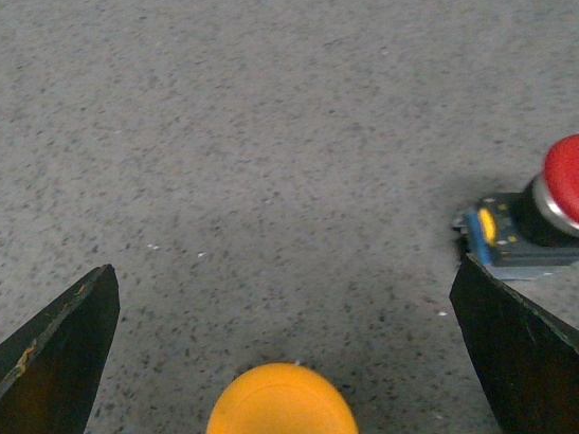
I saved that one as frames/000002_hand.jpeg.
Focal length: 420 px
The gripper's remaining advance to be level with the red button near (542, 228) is 4.3 cm.
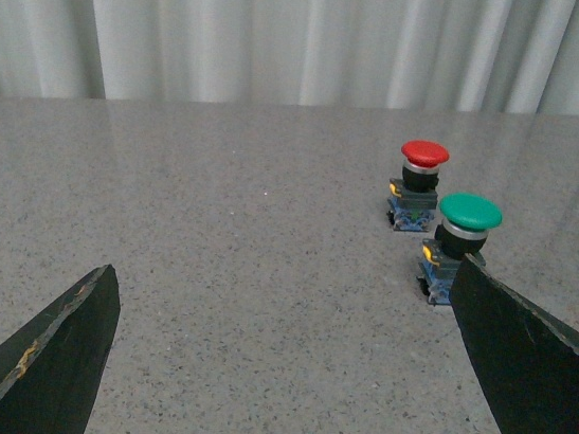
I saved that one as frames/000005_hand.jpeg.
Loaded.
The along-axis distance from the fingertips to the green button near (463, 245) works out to 13.9 cm.
